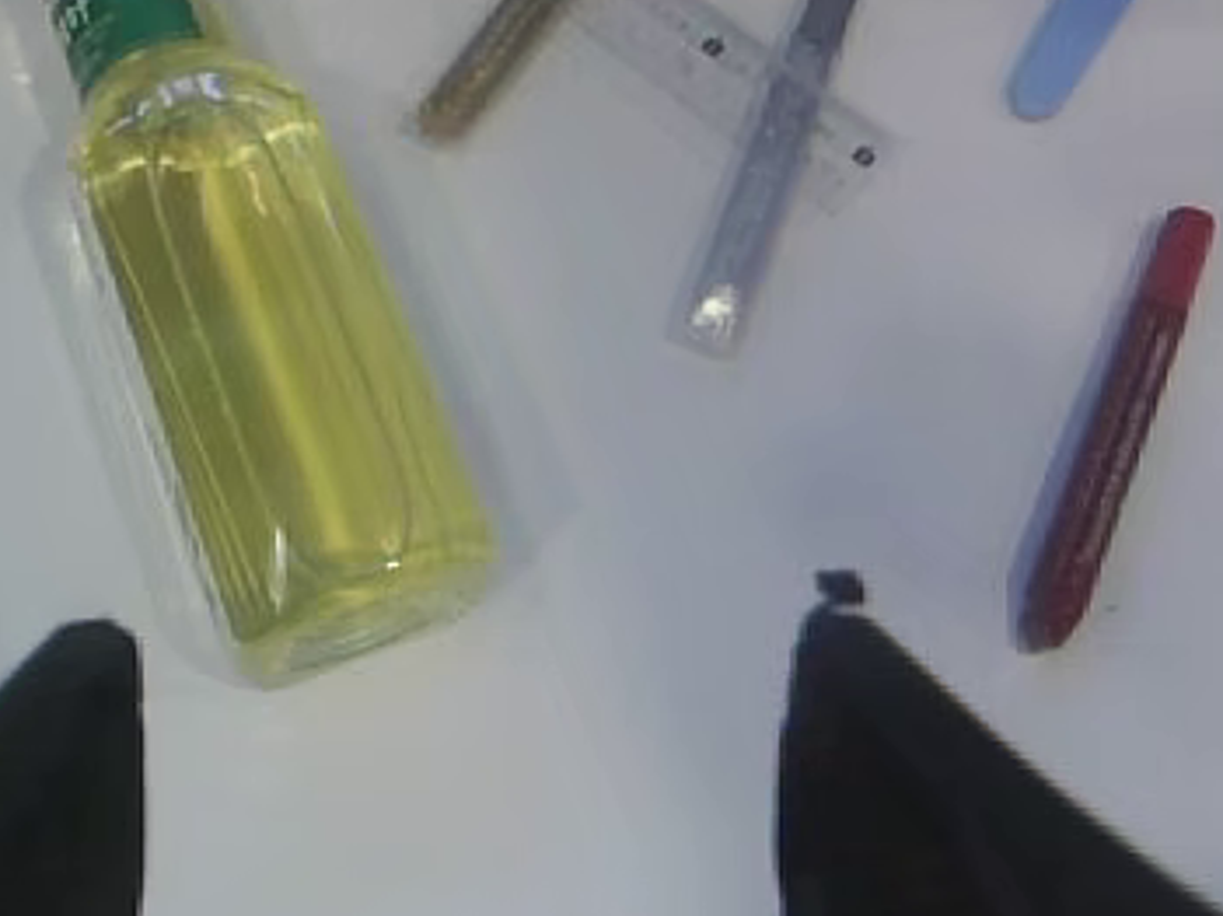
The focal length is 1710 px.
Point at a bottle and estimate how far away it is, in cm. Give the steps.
Location: (340, 529)
Edges: (119, 304), (356, 209)
Span in pixels = sqrt((356 - 119)^2 + (304 - 209)^2) = 255 px
Real span ≈ 5.7 cm
Depth = focal length * real span / span in pixels = 1710 * 5.7 / 255 = 38.2 cm
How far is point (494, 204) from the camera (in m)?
0.45
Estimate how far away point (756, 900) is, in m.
0.38
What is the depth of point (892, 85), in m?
0.48
